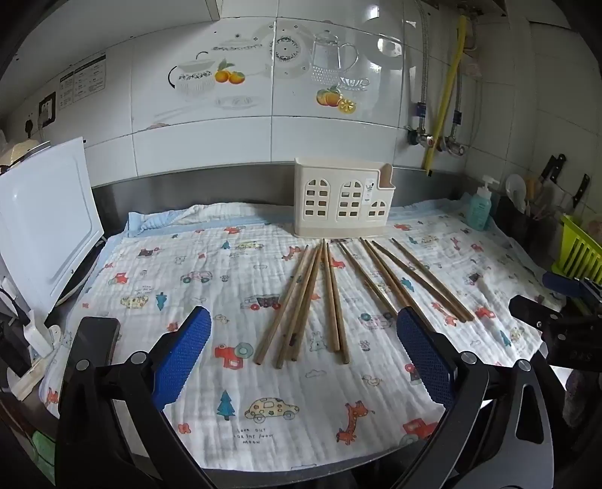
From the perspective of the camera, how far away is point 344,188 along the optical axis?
1.298 feet

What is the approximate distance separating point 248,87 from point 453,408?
547 millimetres

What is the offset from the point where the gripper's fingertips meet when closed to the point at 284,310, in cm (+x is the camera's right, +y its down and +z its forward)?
(-2.5, 5.1, 15.9)

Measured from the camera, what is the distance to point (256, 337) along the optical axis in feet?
0.826

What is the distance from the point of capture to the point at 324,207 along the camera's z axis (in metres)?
0.416

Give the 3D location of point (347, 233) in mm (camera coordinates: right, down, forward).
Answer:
(86, -20, 448)

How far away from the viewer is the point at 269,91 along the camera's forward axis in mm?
420

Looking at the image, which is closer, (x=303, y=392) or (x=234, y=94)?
(x=303, y=392)

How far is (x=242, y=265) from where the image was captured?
0.364 m

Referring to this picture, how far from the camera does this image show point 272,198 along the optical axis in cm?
52.7

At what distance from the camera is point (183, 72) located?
1.123 ft

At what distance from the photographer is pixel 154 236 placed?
16.57 inches

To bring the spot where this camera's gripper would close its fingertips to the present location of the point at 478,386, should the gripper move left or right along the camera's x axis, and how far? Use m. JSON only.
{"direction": "right", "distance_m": 0.055}

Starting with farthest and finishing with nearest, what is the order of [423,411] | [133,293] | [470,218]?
[470,218] → [133,293] → [423,411]

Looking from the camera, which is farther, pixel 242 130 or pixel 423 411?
pixel 242 130

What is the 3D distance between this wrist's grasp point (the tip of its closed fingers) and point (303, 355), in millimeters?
138

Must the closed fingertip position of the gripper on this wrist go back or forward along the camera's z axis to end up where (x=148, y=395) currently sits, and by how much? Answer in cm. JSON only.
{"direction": "back", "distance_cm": 8.5}

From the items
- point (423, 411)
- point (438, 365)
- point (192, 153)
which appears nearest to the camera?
point (438, 365)

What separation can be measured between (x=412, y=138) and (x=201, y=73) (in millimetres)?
550

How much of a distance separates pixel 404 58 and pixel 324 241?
52.9cm

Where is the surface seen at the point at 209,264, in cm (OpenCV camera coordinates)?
(-15.6, 3.5, 35.9)

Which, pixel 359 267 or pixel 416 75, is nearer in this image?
pixel 359 267

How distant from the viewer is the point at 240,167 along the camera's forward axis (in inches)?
18.63

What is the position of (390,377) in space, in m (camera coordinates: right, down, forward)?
(0.094, 0.146, 0.209)

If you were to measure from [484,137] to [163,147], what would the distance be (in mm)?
919

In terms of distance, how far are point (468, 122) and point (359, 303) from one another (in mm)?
723

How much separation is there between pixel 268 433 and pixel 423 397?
16.1 centimetres
